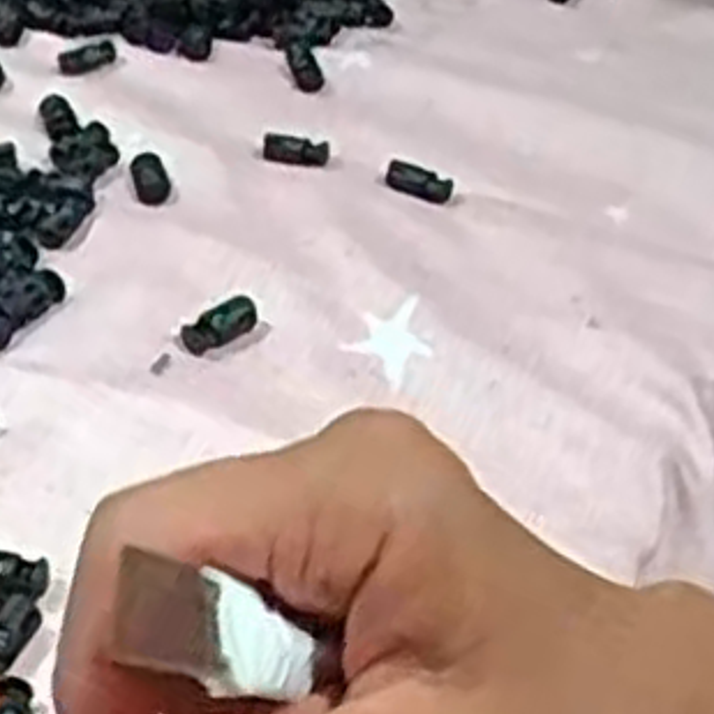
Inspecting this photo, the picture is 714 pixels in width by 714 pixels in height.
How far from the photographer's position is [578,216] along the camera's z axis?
554 mm

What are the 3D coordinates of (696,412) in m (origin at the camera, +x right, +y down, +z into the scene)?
(0.109, 0.018, 0.460)

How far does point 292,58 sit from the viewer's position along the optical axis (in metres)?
0.640

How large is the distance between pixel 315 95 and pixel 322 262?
0.129 m

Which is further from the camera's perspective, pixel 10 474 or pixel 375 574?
pixel 10 474

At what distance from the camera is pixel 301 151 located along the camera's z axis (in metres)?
0.575

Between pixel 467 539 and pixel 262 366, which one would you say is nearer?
pixel 467 539

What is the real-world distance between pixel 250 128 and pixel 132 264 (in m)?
0.102

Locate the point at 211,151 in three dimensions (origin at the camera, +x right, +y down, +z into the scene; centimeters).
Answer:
(-6.0, -8.4, 58.2)

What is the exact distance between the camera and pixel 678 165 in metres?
0.575

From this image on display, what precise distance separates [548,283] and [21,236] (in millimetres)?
196

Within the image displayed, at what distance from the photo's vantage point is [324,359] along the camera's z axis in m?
0.482

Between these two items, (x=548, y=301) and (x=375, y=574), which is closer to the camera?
(x=375, y=574)

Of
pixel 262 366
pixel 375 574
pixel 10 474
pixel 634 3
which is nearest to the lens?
pixel 375 574

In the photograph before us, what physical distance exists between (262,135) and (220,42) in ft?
0.303

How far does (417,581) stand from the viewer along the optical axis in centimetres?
22.5

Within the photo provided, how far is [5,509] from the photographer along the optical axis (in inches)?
16.75

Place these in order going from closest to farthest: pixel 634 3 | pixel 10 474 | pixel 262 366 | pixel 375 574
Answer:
pixel 375 574, pixel 10 474, pixel 262 366, pixel 634 3

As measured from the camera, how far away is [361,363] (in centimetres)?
47.9

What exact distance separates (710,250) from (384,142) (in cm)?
14.1

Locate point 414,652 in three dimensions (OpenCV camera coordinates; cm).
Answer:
(0.9, 4.7, 22.8)

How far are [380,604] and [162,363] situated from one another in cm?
26.4

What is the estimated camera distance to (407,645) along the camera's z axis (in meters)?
0.228
